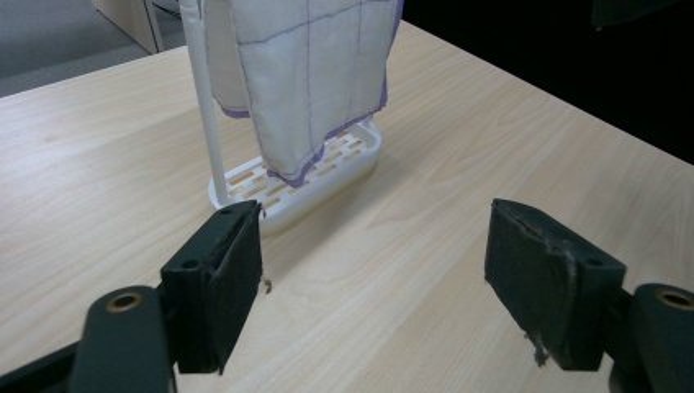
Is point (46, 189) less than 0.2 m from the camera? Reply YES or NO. NO
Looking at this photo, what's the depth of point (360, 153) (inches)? 12.4
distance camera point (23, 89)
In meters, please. 1.258
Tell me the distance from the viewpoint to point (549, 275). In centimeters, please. 7.2
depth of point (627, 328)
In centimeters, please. 6.1
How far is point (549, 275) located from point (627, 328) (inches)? 0.6
